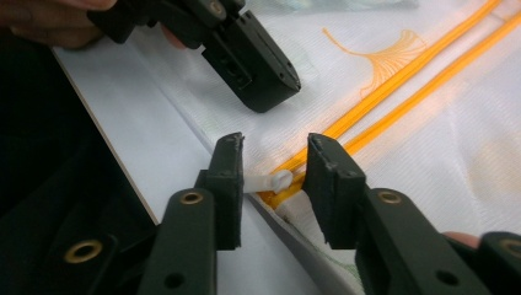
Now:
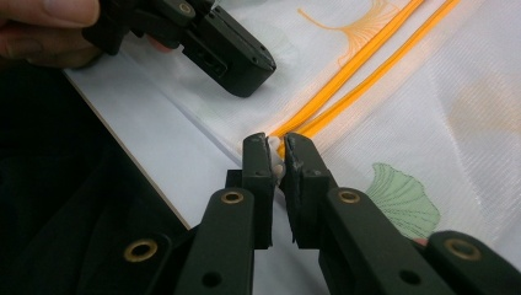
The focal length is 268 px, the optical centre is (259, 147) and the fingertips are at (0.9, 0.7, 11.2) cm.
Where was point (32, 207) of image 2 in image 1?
out of view
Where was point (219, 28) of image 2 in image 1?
[250, 37]
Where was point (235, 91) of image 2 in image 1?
[252, 105]
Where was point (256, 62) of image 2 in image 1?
[282, 78]
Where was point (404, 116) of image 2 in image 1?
[423, 162]
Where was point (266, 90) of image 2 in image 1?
[283, 109]
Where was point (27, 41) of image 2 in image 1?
[16, 6]
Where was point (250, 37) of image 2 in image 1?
[278, 51]
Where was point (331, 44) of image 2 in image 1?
[354, 72]
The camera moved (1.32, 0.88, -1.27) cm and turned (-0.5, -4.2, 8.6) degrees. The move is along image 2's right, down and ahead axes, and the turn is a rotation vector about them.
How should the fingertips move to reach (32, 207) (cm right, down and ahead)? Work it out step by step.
Match in image 1: out of view, so can't triangulate
Depth ≈ 18.7 cm
Right of the camera ≈ -16.0 cm
Down from the camera ≈ 4.2 cm
From the fingertips = (right, down, depth) − fingertips = (-16.0, 4.2, 18.7) − (0.9, 0.7, 11.2) = (-16.9, 3.5, 7.5) cm
If I closed now, would that point be between the fingertips? no
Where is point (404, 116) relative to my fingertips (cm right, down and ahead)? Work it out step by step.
Match in image 1: (423, 162)
Lens distortion: small
Without the rotation = (423, 162) rotated by (0.5, 4.2, -8.6) degrees = (452, 133)
Disparity in x = 452 − 404 = 48 px
Pixels from centre = 452 − 259 = 193 px
Depth = (focal length × move right − pixels from centre × move ahead) / disparity = (268 × 1.32 − 193 × (-1.27)) / 48 = (353.76 − (-245.11)) / 48 = 598.87 / 48 = 12.5 cm
Right of the camera = (x − centre x) × depth / focal length = (404 − 259) × 12.5 / 268 = 6.8 cm
Down from the camera = (y − centre y) × depth / focal length = (116 − 147) × 12.5 / 268 = -1.4 cm
From the fingertips = (right, down, depth) − fingertips = (6.8, -1.4, 12.5) − (0.9, 0.7, 11.2) = (5.9, -2.1, 1.3) cm
If I closed now, would that point be between the fingertips? no
